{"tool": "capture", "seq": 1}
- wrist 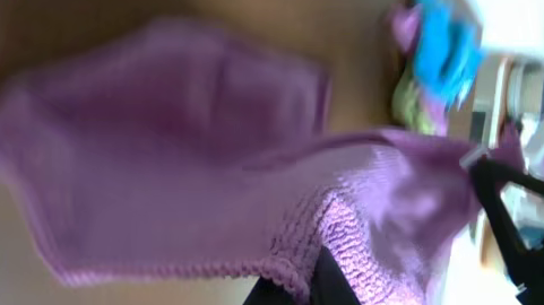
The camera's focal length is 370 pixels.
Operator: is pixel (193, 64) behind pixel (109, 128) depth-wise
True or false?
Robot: true
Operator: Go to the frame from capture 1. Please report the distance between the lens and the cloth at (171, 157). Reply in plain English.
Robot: The cloth at (171, 157) sits about 9.6 inches away.
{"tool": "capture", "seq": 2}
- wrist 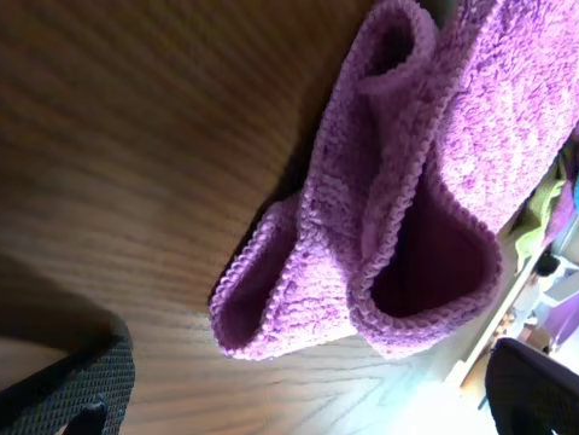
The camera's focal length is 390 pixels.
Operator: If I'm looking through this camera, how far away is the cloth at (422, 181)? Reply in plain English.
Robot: 3.6 inches, roughly.
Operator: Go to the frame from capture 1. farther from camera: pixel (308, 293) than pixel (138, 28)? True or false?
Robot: false
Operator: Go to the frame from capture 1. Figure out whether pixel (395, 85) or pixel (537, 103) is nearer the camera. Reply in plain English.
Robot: It looks like pixel (395, 85) is nearer.
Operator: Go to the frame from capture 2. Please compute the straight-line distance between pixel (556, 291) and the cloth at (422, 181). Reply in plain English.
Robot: Estimated: 54.2 inches.
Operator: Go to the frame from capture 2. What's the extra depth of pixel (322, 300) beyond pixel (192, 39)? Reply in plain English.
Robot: Looks like 1.7 inches.
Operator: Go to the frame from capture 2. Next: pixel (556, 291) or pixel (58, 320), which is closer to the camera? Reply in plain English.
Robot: It's pixel (58, 320).
